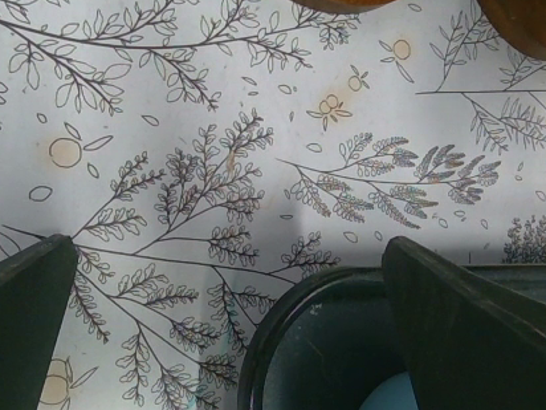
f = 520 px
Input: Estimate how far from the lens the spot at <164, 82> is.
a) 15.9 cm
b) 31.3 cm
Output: a
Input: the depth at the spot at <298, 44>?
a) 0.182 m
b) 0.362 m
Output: a
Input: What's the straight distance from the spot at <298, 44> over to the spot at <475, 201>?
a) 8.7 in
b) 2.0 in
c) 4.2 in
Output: c
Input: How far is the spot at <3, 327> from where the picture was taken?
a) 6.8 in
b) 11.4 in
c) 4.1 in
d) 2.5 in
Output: c
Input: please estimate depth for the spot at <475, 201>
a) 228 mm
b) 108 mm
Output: a
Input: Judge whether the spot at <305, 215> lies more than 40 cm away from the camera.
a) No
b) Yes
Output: a
